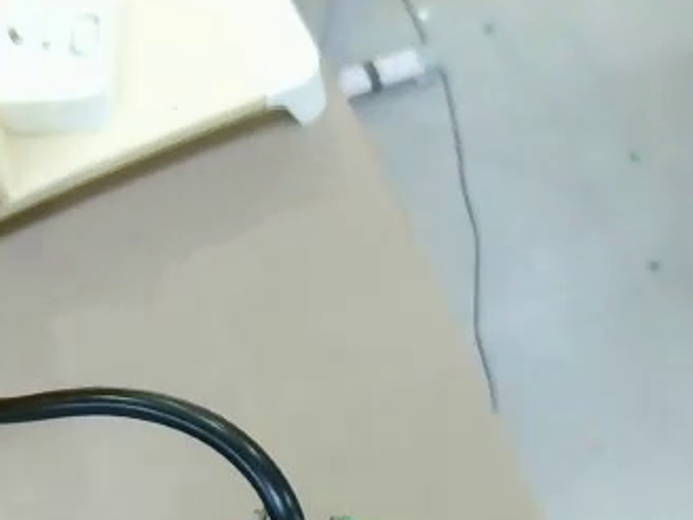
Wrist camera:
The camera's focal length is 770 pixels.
### How far back from the lens is point (522,246)?
About 1.50 m.

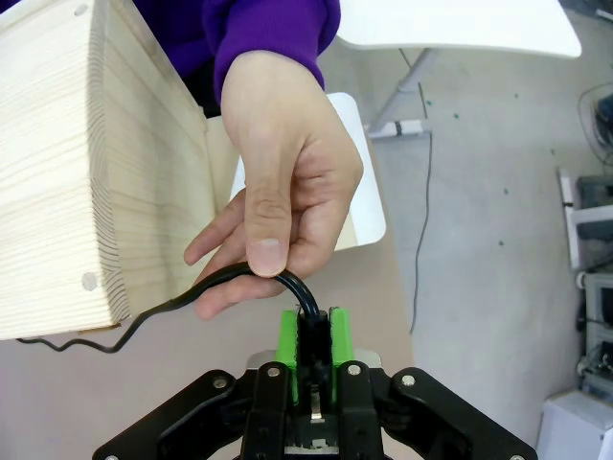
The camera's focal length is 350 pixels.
### How far back from the lens is point (572,331)?
About 1.42 m.

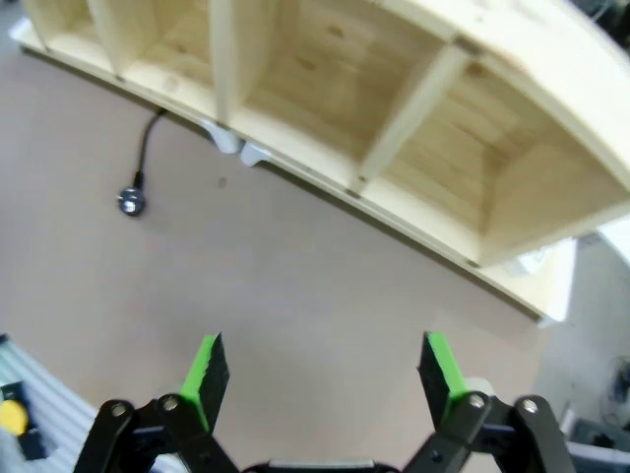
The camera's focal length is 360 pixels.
### How far back from the lens is point (287,171)?
About 0.50 m.

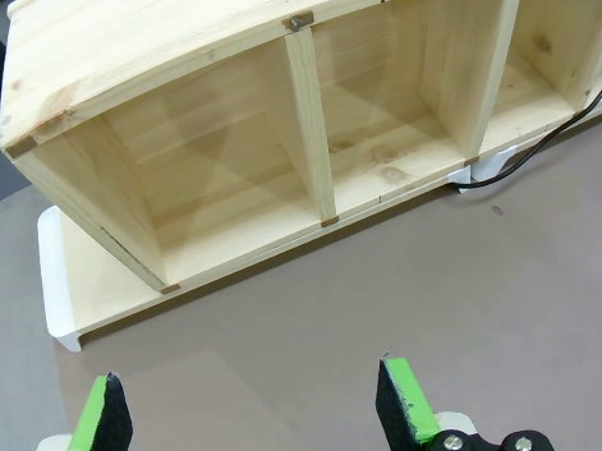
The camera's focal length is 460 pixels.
### How far back from the lens is point (4,409)?
About 0.94 m.

